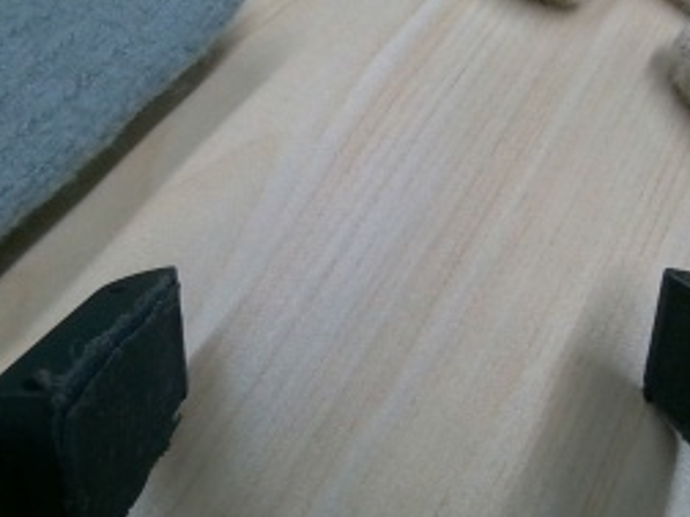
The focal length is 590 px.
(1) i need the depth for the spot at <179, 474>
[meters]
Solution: 0.10 meters
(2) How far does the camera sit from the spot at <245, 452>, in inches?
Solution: 4 inches
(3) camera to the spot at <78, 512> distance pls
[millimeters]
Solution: 61 millimeters
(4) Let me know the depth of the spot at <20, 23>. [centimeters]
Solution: 13 centimeters
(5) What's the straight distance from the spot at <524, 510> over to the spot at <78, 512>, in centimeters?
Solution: 7 centimeters
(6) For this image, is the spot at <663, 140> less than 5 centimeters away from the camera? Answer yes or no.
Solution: no
